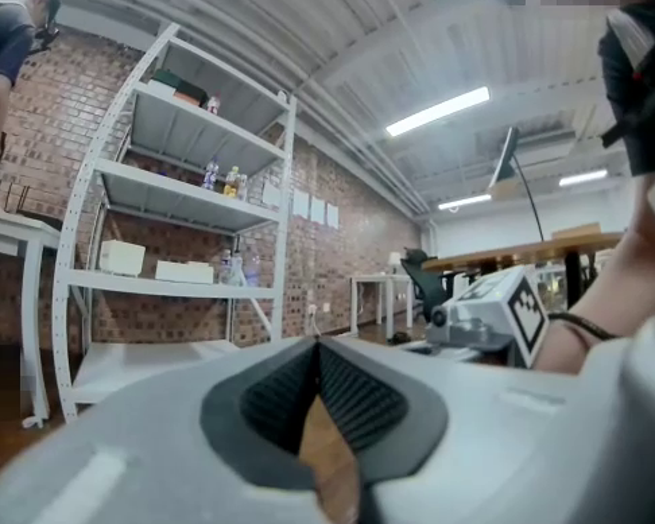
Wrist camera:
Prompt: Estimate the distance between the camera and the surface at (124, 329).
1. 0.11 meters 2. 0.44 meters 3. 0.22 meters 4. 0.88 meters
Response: 4. 0.88 meters

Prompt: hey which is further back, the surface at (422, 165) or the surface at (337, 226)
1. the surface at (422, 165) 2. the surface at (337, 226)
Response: 1. the surface at (422, 165)

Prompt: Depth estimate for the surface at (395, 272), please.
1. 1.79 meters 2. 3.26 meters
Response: 2. 3.26 meters

